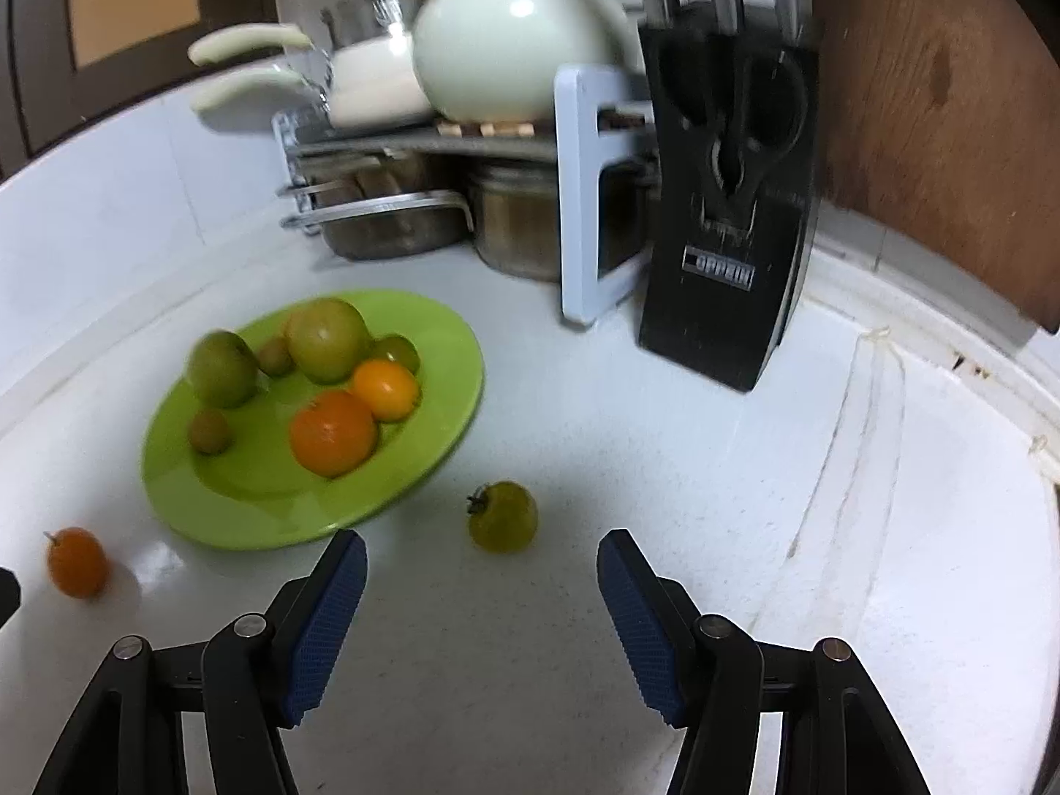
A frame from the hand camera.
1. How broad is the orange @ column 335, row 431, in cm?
4.2 cm
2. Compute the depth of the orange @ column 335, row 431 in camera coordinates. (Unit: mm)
196 mm
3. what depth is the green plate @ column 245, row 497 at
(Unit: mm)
204 mm
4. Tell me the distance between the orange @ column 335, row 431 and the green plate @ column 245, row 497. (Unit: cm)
6.4 cm
